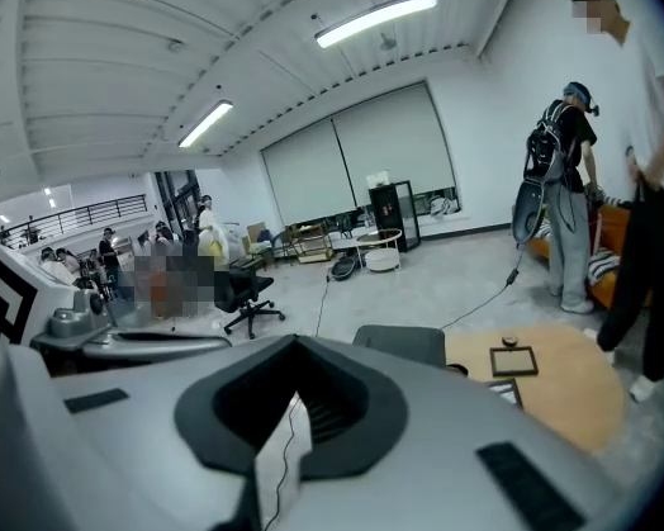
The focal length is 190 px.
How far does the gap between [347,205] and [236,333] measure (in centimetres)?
274.0

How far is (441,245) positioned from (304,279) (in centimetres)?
205.8

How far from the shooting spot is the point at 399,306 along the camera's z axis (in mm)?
1663

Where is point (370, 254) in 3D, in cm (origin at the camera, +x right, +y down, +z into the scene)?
(51.6, -14.7, 255.6)

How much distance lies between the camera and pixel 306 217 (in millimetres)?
3774

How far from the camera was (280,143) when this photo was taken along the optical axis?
10.824 feet

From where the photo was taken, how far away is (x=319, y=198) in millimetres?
3523

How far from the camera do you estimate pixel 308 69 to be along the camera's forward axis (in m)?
1.776

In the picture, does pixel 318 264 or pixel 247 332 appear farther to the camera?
pixel 318 264

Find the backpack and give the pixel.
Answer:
[402, 342]

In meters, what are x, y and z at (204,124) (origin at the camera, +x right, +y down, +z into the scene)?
(-1.572, -1.782, 1.708)

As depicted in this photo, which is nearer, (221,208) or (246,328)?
(246,328)

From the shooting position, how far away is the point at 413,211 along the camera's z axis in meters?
2.713

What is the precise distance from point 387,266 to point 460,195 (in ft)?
5.492

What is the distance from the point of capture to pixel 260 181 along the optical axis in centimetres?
361.6

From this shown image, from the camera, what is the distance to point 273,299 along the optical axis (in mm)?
2407

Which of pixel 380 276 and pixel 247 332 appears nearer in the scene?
pixel 247 332

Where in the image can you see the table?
[558,403]

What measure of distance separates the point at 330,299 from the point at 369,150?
2514 millimetres
